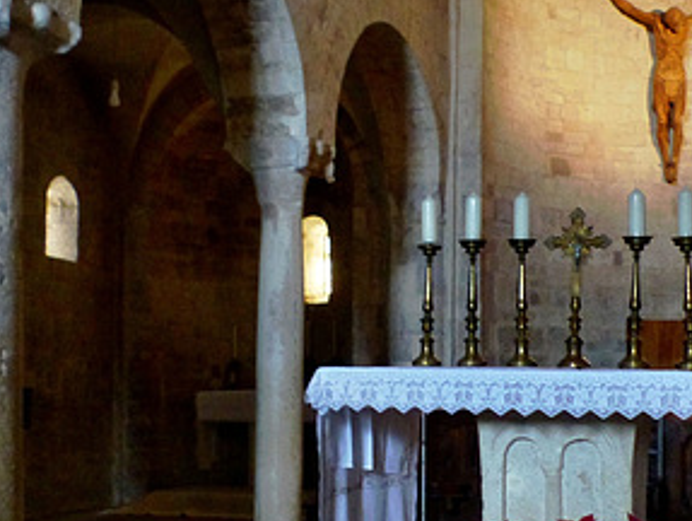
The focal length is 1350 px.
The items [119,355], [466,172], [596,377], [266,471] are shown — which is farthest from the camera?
[119,355]

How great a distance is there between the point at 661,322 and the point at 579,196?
5.16ft

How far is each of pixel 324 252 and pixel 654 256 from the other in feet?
15.0

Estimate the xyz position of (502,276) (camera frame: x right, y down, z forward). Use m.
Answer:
(1.60, 0.16, 13.65)

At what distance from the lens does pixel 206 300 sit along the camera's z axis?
16670 millimetres

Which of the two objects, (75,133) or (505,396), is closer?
(505,396)

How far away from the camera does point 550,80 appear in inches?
556

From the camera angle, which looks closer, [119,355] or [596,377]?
[596,377]

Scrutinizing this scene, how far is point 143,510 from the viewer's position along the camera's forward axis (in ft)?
45.7

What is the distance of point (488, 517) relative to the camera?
6082 millimetres

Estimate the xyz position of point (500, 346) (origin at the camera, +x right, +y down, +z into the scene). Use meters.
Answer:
(1.58, 0.87, 13.67)

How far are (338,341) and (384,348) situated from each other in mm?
2679

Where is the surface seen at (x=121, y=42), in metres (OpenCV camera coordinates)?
(-2.37, -2.32, 14.42)

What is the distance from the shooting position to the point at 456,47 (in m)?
13.1

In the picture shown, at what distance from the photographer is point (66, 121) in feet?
47.4

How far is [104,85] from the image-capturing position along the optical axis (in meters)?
14.9

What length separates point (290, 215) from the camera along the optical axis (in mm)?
9800

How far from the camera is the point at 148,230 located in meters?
15.8

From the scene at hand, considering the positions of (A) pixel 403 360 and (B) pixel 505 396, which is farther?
(A) pixel 403 360

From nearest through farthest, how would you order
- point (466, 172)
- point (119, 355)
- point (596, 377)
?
point (596, 377), point (466, 172), point (119, 355)

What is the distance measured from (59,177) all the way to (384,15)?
15.2 feet

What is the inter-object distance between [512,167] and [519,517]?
7.89m

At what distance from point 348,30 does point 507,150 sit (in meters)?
3.51
